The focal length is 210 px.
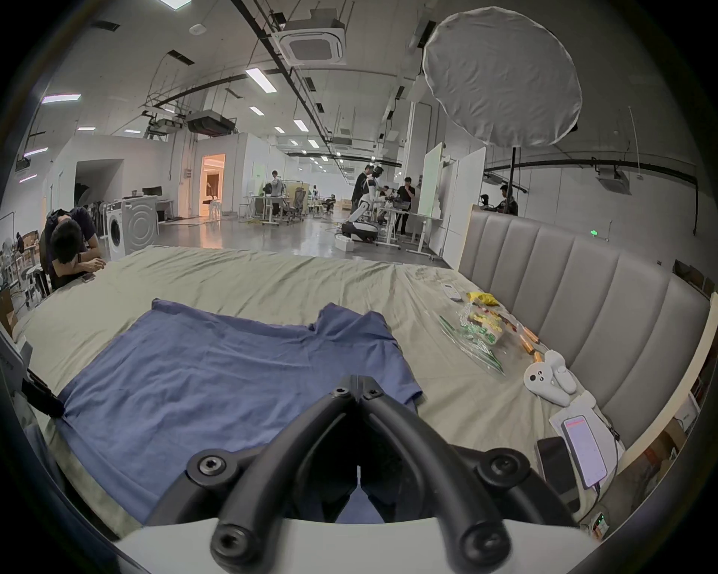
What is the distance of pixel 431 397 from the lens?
0.318m

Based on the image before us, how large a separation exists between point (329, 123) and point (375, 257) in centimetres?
658.2

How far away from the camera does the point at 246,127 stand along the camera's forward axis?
5459mm

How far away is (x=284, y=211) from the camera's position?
584.6 centimetres

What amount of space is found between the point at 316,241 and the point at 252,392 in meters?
3.650

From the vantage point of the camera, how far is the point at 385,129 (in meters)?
6.020

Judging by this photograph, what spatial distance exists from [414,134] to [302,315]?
633.7cm

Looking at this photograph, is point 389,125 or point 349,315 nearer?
point 349,315

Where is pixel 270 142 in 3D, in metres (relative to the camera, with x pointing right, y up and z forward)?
(-3.258, 5.281, 6.154)

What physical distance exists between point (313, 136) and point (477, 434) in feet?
27.911

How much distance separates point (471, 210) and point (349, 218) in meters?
3.321

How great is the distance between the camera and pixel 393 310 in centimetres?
59.6

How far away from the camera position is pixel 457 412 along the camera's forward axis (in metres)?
0.286

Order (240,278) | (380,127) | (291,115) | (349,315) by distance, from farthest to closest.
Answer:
1. (380,127)
2. (291,115)
3. (240,278)
4. (349,315)

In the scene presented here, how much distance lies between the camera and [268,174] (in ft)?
20.976

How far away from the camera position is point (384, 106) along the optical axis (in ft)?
17.388

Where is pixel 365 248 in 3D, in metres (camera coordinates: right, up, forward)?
(0.113, 0.670, 3.604)

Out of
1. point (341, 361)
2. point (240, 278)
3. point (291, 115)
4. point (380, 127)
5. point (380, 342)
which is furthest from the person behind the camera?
point (380, 127)

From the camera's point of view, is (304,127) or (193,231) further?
(304,127)

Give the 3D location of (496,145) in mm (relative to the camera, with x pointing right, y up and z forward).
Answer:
(759, 788, 838)

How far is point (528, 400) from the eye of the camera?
11.56 inches

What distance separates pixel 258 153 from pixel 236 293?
25.631ft

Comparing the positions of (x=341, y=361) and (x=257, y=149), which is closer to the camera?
(x=341, y=361)
